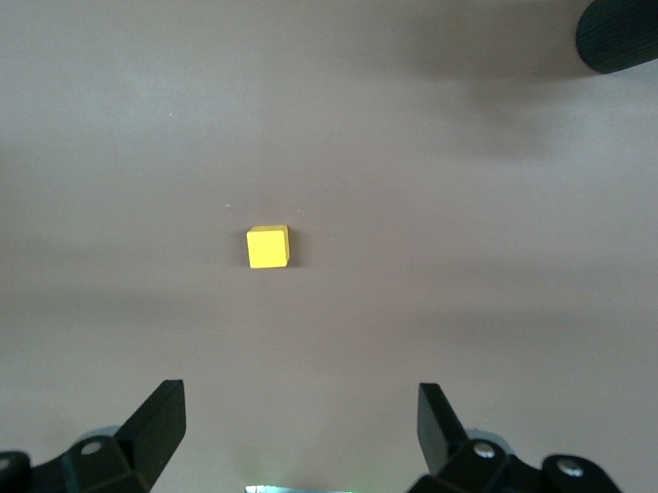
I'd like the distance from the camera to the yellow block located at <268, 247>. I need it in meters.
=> 0.526 meters
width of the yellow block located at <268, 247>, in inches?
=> 2.1 inches
